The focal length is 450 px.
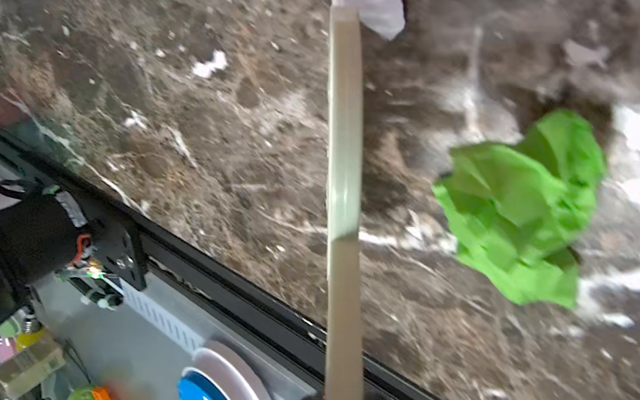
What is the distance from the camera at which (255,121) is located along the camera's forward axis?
237 mm

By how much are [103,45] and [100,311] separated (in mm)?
346

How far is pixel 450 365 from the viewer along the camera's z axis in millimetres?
226

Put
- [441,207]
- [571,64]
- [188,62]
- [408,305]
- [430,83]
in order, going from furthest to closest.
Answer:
[188,62], [408,305], [441,207], [430,83], [571,64]

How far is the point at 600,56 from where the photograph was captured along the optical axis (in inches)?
5.04

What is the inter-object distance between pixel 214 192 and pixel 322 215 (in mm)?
89

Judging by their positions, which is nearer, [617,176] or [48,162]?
[617,176]

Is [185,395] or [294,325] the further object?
[185,395]

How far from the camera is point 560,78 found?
0.450ft

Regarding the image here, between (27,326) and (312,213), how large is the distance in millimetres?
749

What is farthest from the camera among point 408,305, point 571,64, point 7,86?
point 7,86

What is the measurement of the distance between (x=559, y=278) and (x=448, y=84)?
0.07 meters

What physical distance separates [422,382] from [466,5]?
0.18 metres

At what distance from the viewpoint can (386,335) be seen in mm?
247

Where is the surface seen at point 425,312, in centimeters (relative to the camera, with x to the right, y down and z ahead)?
(5.1, 5.0, 22.0)

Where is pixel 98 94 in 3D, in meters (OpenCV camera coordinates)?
(-0.161, -0.073, 0.333)

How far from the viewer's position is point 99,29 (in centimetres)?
29.3

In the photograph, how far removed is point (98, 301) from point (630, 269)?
484mm

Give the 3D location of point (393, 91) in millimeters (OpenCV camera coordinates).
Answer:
(30, -41, 177)

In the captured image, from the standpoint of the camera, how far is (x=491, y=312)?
0.20 meters

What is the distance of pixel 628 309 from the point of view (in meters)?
0.16

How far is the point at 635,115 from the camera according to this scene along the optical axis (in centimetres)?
12.9

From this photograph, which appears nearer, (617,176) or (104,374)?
(617,176)
